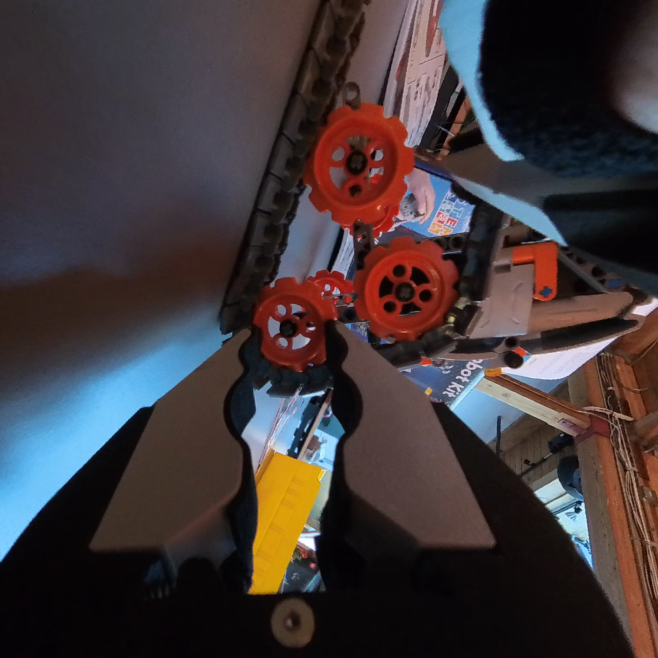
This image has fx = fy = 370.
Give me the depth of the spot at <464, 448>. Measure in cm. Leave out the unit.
8.3
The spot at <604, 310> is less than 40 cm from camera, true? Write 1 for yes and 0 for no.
1
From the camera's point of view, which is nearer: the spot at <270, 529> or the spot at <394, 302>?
spot at <394, 302>
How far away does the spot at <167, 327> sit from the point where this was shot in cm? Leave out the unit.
10.9
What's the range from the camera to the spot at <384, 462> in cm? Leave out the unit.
7.8
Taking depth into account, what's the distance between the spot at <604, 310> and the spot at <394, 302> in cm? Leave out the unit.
9.1
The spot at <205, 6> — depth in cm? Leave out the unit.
7.5
